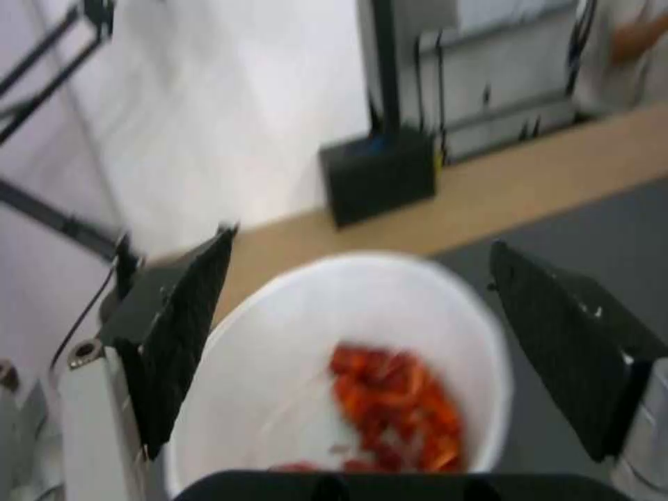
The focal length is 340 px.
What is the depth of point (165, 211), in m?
0.718
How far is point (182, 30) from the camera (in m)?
0.618
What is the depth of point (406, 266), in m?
0.323
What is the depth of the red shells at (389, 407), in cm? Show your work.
Real size ≈ 10.1 cm
Edges: (341, 410), (452, 404)
Apparent size = √((452 − 341)² + (410 − 404)²) = 111 px
Distance = focal length × real size / apparent size = 340 × 10.1 / 111 = 30.9 cm
